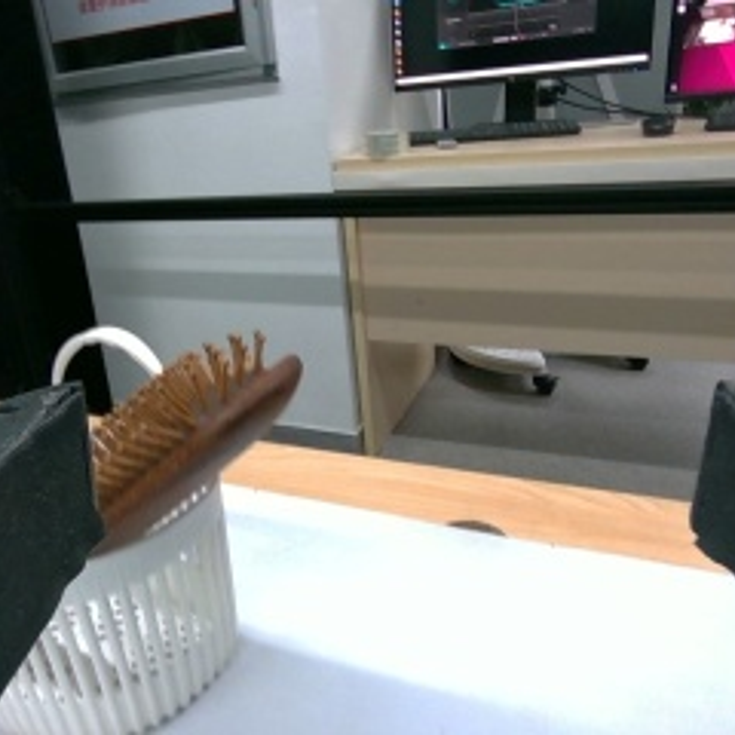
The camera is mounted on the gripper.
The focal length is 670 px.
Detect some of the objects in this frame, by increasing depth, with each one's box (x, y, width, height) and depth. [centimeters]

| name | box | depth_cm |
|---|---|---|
| wooden hair brush | [92, 334, 211, 220] | 22.7 |
| wooden desk | [224, 441, 499, 129] | 42.5 |
| black computer mouse | [640, 113, 37, 25] | 128.2 |
| black keyboard | [410, 119, 172, 28] | 151.2 |
| office chair | [447, 346, 202, 49] | 193.3 |

